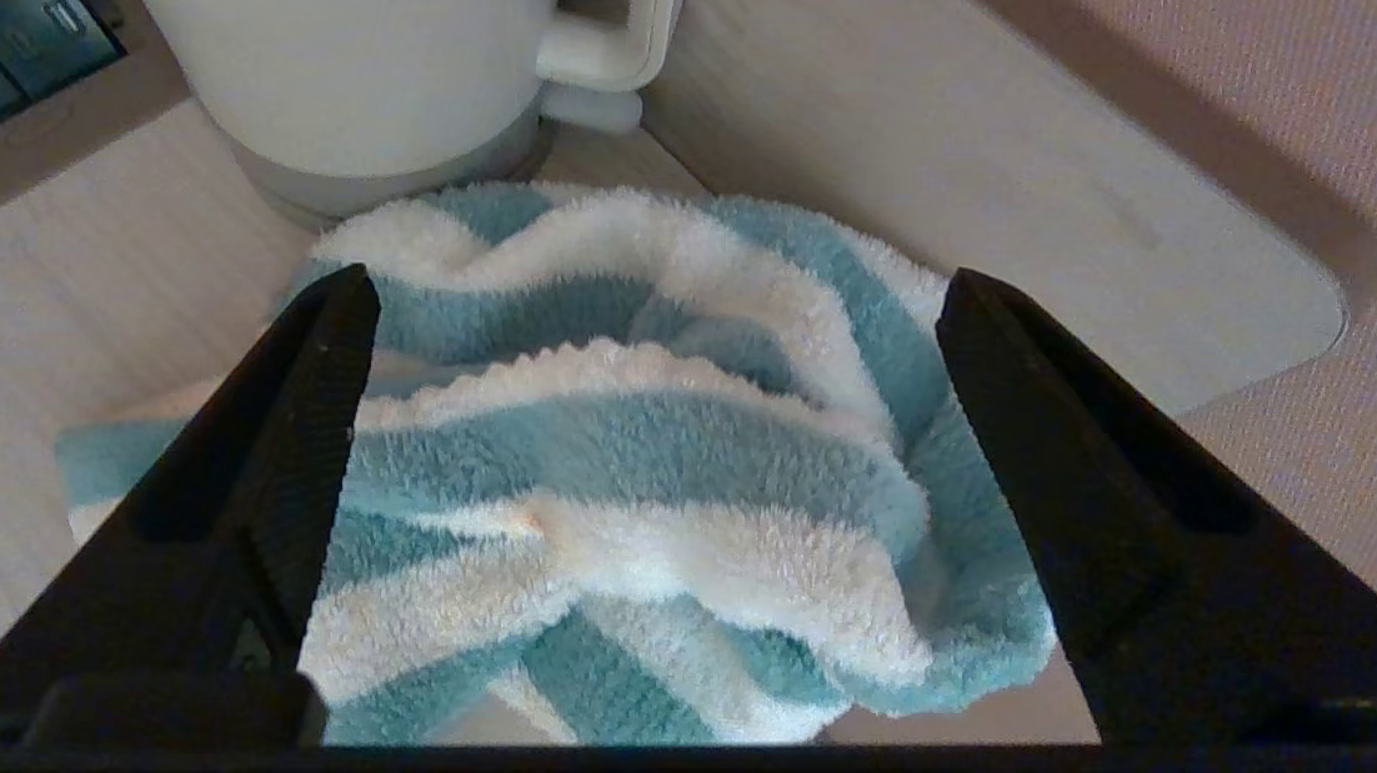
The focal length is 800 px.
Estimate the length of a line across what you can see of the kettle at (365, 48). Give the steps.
Physical size ≈ 16.2 cm
Endpoints: (173, 48), (665, 48)
Size in the image = 665 − 173 = 492 px
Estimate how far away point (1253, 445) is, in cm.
23.6
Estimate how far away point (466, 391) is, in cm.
25.7
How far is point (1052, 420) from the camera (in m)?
0.09
